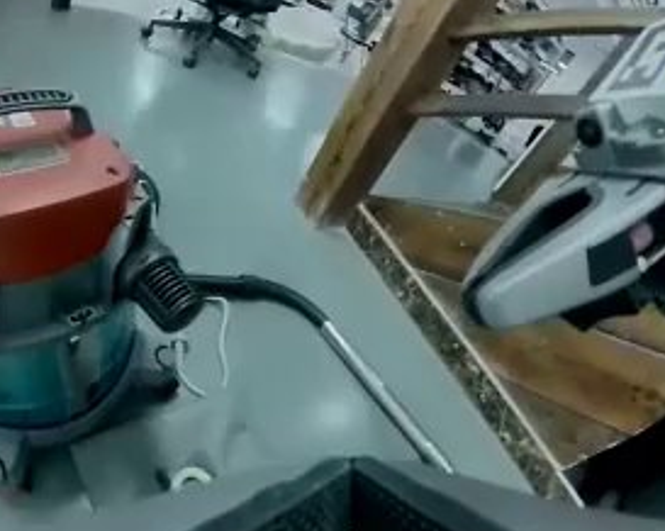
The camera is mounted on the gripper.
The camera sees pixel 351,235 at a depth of 1251 millimeters.
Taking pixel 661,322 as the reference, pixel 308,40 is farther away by 2725 millimeters.
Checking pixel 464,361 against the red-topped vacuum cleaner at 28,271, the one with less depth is the red-topped vacuum cleaner at 28,271.
